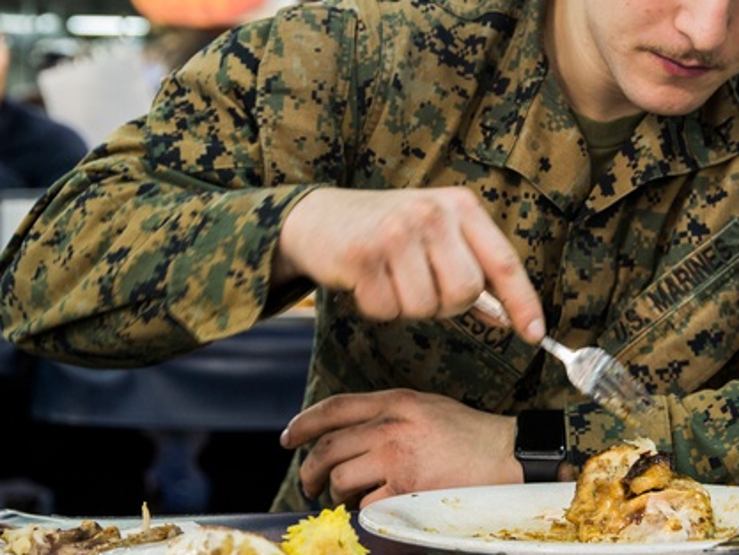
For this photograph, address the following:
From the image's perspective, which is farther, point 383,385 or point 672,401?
point 383,385

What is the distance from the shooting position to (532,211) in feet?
6.16

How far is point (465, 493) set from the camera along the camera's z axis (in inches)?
59.3

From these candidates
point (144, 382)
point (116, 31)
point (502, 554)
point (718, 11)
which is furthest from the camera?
point (116, 31)

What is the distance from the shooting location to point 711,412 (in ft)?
5.19

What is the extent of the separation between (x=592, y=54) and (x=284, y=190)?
50 cm

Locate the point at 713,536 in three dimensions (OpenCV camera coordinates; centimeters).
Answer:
(26, 20, 131)

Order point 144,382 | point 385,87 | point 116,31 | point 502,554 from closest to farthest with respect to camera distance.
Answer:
1. point 502,554
2. point 385,87
3. point 144,382
4. point 116,31

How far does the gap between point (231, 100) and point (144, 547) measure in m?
0.62

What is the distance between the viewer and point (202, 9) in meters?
7.01

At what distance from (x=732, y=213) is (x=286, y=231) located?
57cm

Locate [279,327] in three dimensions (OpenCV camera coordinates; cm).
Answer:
(-19, 10, 363)

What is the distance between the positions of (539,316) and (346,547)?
0.91 feet

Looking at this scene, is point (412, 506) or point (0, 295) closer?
point (412, 506)

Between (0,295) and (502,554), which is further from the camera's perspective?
(0,295)

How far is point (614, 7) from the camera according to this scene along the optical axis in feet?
5.49

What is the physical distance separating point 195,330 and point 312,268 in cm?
16

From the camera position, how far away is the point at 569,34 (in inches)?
75.3

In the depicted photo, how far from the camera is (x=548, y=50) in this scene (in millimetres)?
1942

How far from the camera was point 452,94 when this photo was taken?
1.89 meters

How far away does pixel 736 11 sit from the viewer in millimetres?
1627

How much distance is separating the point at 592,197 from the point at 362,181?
0.26m

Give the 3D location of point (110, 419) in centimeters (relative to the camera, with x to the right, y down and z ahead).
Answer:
(-54, 29, 360)
